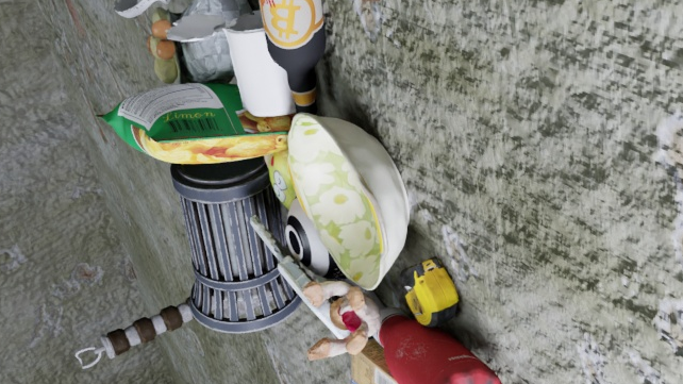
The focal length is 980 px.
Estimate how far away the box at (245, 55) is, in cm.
105.2
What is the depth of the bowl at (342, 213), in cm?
98.4
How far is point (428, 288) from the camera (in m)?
0.93
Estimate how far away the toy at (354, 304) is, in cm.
103.3
